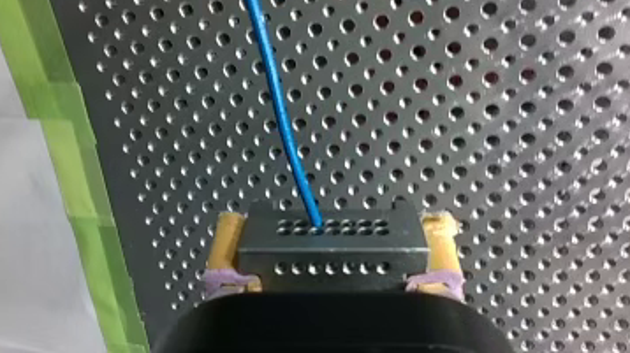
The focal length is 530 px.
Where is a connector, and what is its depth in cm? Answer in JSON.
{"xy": [331, 252], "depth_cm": 11.1}
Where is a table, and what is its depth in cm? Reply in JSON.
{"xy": [523, 108], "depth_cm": 31.7}
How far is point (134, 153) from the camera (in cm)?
38.0
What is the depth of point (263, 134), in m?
0.354
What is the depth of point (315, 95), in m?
0.336
